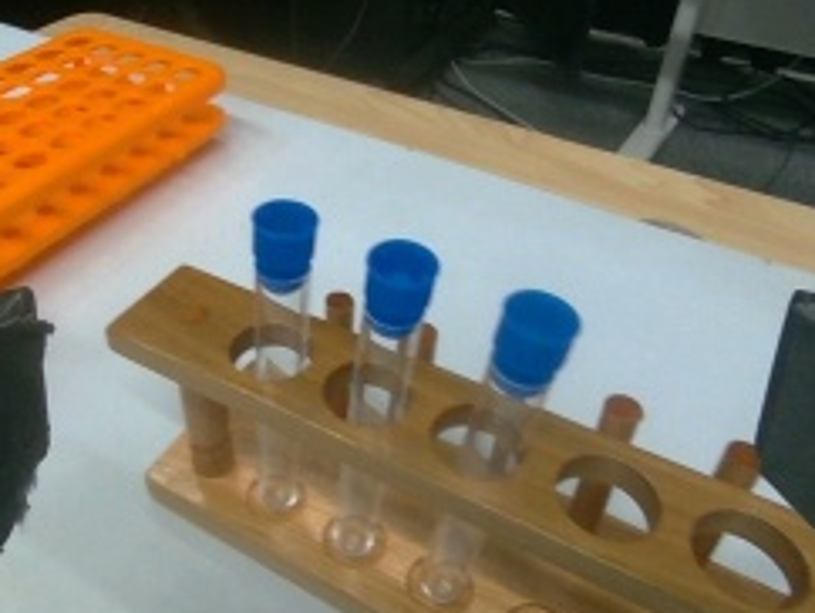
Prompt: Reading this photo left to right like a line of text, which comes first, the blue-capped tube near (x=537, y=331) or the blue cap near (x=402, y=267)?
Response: the blue cap

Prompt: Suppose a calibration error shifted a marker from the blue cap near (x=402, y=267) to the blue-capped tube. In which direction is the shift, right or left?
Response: right

